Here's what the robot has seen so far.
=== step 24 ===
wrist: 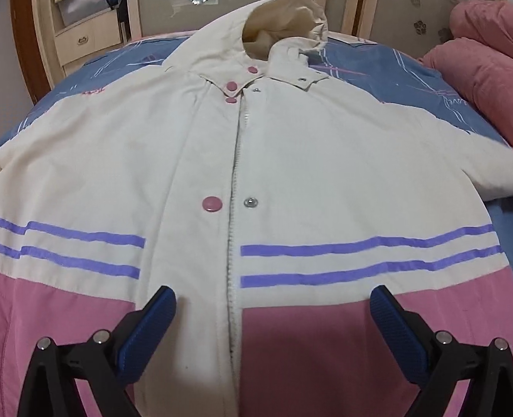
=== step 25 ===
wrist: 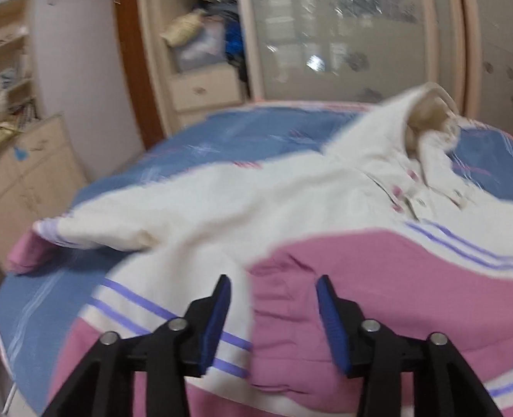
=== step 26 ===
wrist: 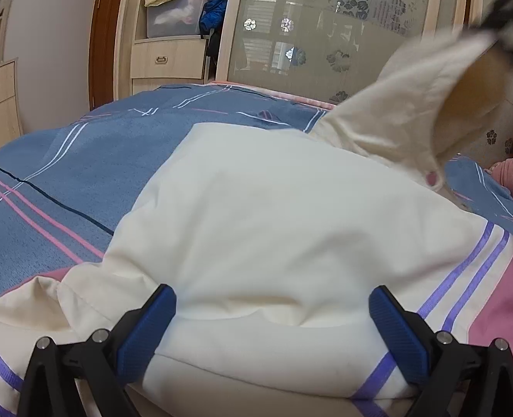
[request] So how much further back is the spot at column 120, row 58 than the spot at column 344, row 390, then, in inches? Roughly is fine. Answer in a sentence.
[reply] The depth offset of the spot at column 120, row 58 relative to the spot at column 344, row 390 is 32 inches.
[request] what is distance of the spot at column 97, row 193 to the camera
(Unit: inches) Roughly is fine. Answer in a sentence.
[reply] The z-distance from the camera to the spot at column 97, row 193 is 7 inches.
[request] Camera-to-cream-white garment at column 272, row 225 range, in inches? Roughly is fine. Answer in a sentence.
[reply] The cream-white garment at column 272, row 225 has a depth from the camera of 5 inches.
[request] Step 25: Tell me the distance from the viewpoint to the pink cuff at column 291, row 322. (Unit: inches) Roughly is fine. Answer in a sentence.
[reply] From the look of it, the pink cuff at column 291, row 322 is 6 inches from the camera.
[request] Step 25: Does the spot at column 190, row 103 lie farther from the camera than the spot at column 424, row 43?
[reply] yes
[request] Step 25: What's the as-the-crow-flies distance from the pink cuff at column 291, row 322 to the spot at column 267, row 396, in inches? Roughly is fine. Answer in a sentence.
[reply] Between the pink cuff at column 291, row 322 and the spot at column 267, row 396, the distance is 2 inches.
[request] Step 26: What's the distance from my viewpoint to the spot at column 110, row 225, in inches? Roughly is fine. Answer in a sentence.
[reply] The estimated depth of the spot at column 110, row 225 from the camera is 6 inches.
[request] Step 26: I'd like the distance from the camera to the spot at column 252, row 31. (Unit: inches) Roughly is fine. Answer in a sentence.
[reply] The camera is separated from the spot at column 252, row 31 by 29 inches.
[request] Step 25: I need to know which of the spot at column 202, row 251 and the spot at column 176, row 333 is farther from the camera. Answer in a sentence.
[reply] Of the spot at column 202, row 251 and the spot at column 176, row 333, the one sitting further away is the spot at column 202, row 251.
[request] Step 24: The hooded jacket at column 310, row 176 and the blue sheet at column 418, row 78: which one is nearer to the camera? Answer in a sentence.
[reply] Of the hooded jacket at column 310, row 176 and the blue sheet at column 418, row 78, the one in front from the camera's view is the hooded jacket.
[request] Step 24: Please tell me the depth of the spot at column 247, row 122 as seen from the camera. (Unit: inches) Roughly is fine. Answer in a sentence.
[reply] The depth of the spot at column 247, row 122 is 10 inches.
